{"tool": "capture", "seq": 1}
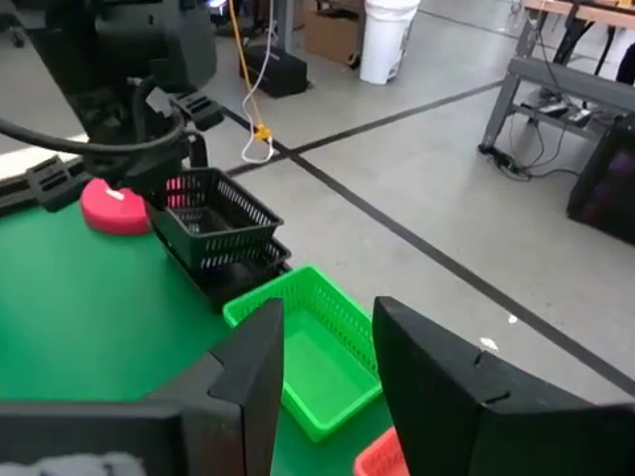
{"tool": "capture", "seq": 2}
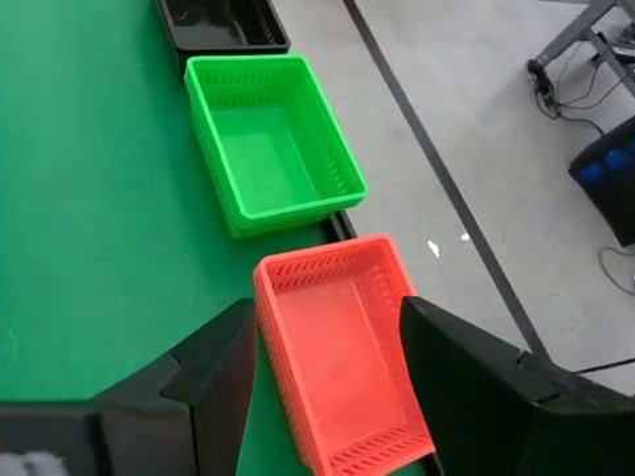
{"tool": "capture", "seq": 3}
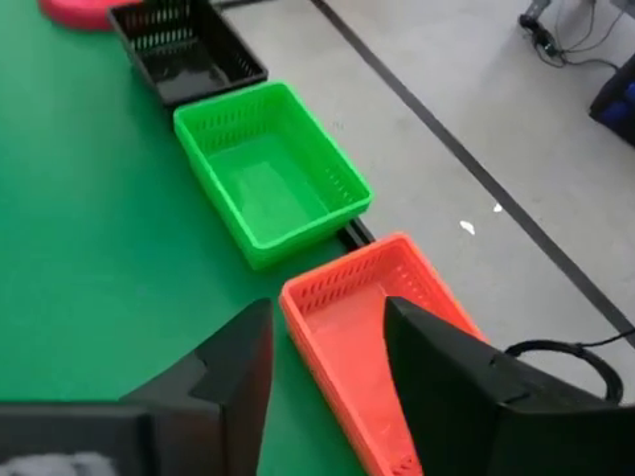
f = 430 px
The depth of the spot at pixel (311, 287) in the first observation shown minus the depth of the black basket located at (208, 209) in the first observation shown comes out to -9.5 cm.
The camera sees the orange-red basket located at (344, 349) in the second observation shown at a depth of 34.7 cm.
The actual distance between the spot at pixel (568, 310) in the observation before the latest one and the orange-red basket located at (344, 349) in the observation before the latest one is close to 164.3 cm.
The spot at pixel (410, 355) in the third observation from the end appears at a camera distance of 8.2 cm.
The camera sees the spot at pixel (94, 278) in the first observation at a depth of 50.4 cm.
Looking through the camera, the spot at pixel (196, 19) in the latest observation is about 48.5 cm away.
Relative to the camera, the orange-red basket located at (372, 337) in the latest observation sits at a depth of 34.9 cm.
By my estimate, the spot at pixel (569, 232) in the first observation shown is 207.0 cm from the camera.
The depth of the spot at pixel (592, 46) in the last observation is 229.9 cm.
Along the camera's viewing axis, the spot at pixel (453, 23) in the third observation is 221.9 cm out.
